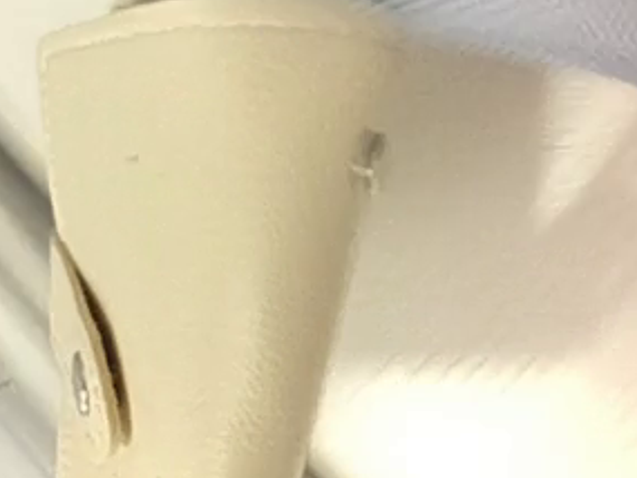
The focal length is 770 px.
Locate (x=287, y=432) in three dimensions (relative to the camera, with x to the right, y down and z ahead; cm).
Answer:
(-0.3, 2.2, 8.6)

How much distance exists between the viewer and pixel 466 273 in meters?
0.159

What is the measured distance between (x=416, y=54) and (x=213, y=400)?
0.307 ft

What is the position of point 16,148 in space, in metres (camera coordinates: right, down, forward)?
(-0.089, -0.026, 0.214)

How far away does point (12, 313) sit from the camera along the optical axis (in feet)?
0.719

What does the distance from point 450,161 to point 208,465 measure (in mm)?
89

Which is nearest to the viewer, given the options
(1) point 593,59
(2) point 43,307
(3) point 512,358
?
(1) point 593,59

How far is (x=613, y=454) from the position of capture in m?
0.150

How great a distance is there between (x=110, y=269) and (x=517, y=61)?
0.285 feet

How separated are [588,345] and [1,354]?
0.172 m

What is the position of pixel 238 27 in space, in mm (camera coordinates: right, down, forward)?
(-8, -22, 77)

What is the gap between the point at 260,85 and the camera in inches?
3.06

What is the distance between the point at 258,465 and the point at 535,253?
0.086 m

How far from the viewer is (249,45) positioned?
3.03 inches

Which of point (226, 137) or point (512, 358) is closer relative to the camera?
point (226, 137)

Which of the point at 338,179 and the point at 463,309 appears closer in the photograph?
the point at 338,179

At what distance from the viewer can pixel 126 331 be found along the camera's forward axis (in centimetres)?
10.7

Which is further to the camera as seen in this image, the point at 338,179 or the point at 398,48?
the point at 398,48

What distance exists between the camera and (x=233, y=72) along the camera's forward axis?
0.078m

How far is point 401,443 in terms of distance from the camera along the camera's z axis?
174 millimetres

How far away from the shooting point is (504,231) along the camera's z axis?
6.02 inches

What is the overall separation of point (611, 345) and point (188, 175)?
0.099m

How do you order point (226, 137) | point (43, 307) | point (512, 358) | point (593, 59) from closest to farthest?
point (226, 137), point (593, 59), point (512, 358), point (43, 307)
